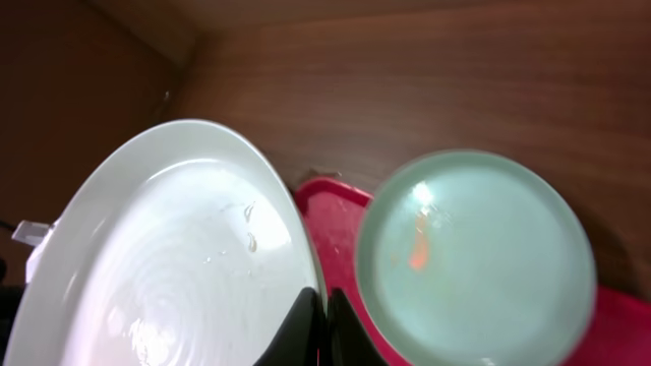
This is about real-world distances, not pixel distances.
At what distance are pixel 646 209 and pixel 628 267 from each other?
4.6 centimetres

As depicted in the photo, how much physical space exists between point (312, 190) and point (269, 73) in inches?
11.23

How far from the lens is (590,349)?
0.229m

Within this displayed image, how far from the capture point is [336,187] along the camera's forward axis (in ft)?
1.325

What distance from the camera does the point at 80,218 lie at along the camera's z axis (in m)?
0.172

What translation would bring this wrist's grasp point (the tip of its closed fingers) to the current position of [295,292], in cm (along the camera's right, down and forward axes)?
(-0.9, 0.4, 2.2)

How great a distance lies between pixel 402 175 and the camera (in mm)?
333

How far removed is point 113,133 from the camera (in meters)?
0.760

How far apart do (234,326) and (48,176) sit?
0.806 metres

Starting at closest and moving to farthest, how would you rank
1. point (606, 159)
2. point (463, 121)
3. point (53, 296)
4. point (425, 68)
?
point (53, 296), point (606, 159), point (463, 121), point (425, 68)

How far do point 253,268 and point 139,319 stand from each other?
71mm

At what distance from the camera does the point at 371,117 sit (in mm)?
426

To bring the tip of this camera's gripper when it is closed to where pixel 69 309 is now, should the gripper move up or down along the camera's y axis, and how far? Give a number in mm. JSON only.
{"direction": "down", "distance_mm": 32}

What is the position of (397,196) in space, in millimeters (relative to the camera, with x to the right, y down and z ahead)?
(75, 15, 330)

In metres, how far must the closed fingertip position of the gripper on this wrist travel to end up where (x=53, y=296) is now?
0.160

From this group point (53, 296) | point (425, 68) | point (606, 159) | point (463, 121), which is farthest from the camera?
point (425, 68)

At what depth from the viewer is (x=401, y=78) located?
0.422 metres

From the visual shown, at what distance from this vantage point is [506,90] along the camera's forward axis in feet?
1.104

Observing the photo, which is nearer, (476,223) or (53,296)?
(53,296)

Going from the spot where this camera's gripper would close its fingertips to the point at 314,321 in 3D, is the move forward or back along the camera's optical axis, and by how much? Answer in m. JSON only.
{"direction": "back", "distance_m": 0.019}

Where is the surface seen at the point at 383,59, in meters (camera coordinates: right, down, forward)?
(0.084, -0.168, 0.451)

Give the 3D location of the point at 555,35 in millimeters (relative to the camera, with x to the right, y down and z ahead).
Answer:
(234, -147, 328)

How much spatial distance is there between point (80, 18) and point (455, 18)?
2.307 ft

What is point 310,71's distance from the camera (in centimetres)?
53.5

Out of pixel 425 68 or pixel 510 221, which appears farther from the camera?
pixel 425 68

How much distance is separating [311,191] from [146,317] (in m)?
0.291

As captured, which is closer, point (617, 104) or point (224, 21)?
point (617, 104)
